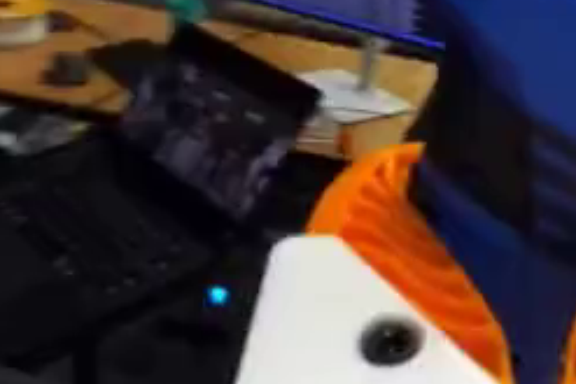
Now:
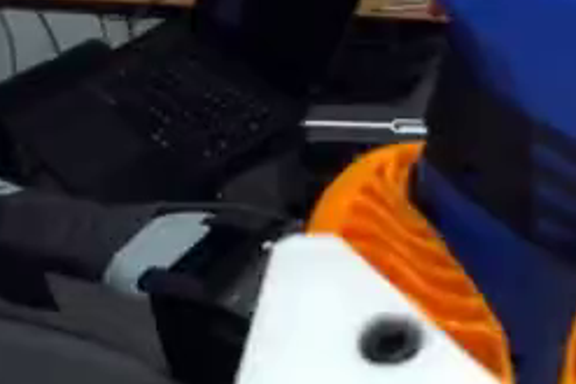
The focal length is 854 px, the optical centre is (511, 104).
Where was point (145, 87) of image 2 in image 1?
[51, 209]
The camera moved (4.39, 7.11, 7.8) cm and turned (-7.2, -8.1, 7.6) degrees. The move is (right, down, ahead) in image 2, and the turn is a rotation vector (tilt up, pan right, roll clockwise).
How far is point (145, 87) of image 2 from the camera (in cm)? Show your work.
In image 1: (51, 209)
Lens distortion: small
With the camera's turn undone = (51, 209) rotated by (7.2, 8.1, -7.6) degrees = (210, 146)
Disparity in x = 210 - 145 = 65 px
Pixels from centre = 210 - 511 = -301 px
Depth = (focal length * move right - pixels from centre * move ahead) / disparity = (854 * 4.39 - (-301) * 7.8) / 65 = (3749.06 - (-2347.8)) / 65 = 6096.86 / 65 = 93.8 cm
